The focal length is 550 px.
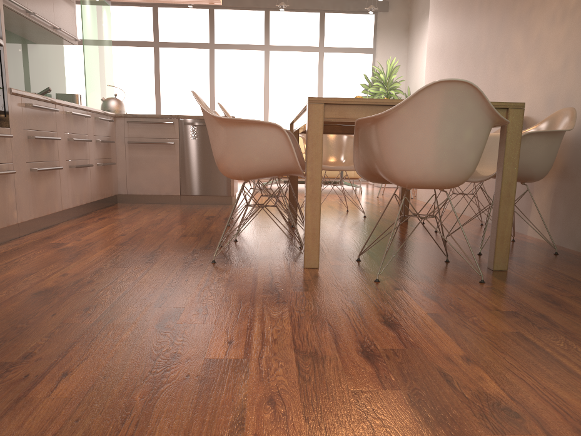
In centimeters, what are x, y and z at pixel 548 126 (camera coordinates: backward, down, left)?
(-350, -57, -161)

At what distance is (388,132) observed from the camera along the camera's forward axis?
2430 mm

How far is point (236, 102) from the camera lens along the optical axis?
1073 cm

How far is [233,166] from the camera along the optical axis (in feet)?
9.19

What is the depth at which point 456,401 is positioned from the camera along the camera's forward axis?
125 cm

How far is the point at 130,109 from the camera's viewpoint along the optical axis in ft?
35.0

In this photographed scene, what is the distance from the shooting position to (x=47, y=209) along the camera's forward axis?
153 inches

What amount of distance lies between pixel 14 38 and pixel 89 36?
2342 mm

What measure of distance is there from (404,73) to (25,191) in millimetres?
8607

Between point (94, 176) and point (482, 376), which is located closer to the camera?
point (482, 376)

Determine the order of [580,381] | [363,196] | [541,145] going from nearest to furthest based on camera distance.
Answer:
[580,381] < [541,145] < [363,196]

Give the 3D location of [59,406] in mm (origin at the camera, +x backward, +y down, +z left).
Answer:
(-1189, 416, 513)

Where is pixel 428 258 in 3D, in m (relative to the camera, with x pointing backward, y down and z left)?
(-3.06, 0.22, -0.77)

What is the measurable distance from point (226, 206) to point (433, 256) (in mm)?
3011

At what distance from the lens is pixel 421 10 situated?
32.2ft

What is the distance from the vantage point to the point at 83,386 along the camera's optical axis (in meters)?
1.30

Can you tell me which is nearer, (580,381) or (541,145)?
(580,381)

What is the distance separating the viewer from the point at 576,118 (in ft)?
11.4

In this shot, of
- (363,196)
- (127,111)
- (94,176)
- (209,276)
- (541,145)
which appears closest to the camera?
(209,276)

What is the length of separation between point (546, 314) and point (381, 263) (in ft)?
2.39

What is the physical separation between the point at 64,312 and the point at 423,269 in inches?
65.9

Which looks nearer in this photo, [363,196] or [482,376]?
[482,376]

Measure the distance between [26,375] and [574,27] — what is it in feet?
12.0
